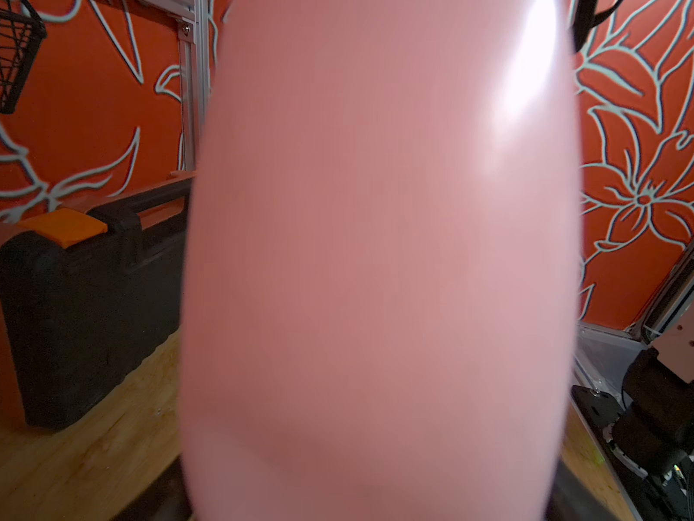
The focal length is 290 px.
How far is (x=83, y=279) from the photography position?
0.250 metres

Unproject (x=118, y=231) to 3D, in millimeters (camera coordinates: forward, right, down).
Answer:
(268, -192, -24)

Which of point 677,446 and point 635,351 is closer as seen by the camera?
point 677,446

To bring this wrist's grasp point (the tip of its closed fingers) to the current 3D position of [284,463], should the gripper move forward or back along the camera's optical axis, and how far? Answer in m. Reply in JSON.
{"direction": "back", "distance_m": 0.045}

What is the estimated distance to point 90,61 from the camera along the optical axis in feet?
1.309

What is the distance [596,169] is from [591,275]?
0.703 ft

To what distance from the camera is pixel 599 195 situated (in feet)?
1.669

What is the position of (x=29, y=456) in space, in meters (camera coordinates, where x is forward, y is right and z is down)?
(0.289, -0.274, 0.160)

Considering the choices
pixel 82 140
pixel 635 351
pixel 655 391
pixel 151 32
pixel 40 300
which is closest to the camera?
pixel 40 300

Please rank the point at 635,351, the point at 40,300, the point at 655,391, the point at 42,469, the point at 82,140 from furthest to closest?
the point at 635,351, the point at 82,140, the point at 655,391, the point at 42,469, the point at 40,300

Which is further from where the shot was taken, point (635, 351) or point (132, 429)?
point (635, 351)

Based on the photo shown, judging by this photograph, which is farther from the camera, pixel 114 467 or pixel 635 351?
pixel 635 351

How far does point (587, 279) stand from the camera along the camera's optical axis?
1.906ft

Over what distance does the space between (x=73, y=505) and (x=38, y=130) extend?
1.198 ft

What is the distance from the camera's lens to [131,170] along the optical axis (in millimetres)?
502

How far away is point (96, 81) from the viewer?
415 millimetres

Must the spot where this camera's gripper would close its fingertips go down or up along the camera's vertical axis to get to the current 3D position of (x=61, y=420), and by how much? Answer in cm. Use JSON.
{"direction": "down", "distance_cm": 8.6}

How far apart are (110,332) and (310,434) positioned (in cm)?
33.6

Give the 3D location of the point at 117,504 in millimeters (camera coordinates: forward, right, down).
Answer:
(267, -187, 188)

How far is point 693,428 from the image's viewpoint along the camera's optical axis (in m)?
0.287

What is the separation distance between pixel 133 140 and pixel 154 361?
1.076 feet

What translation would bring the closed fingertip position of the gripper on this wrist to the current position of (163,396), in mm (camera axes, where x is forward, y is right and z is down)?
(255, -211, 93)

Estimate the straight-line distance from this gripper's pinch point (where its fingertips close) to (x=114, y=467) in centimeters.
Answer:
31.4

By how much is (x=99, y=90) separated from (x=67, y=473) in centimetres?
42.1

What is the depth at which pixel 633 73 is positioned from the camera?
1.382 feet

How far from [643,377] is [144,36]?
80.2 cm

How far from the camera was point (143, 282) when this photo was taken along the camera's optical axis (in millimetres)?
320
